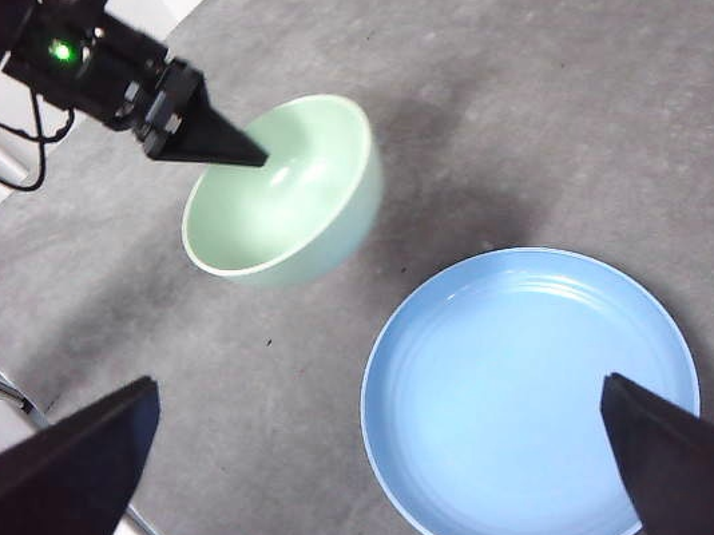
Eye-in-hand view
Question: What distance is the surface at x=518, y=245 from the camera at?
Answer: The camera sees the surface at x=518, y=245 at a depth of 0.442 m.

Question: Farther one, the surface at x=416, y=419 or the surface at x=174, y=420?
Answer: For the surface at x=416, y=419 versus the surface at x=174, y=420, the deeper object is the surface at x=174, y=420.

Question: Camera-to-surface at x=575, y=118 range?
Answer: The camera depth at the surface at x=575, y=118 is 0.486 m.

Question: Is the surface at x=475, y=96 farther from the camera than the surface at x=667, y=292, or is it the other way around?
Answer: In terms of distance to the camera, between the surface at x=475, y=96 and the surface at x=667, y=292 the larger belongs to the surface at x=475, y=96.

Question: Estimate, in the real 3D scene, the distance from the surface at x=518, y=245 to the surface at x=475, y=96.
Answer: The surface at x=475, y=96 lies at a distance from the surface at x=518, y=245 of about 0.172 m.

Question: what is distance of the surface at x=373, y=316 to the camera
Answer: Seen from the camera, the surface at x=373, y=316 lies at a depth of 0.456 m.

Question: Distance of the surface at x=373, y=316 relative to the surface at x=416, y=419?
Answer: Taking depth into account, the surface at x=416, y=419 and the surface at x=373, y=316 are 0.092 m apart.

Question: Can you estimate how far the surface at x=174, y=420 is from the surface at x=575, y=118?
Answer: The distance of the surface at x=575, y=118 from the surface at x=174, y=420 is about 0.400 m.

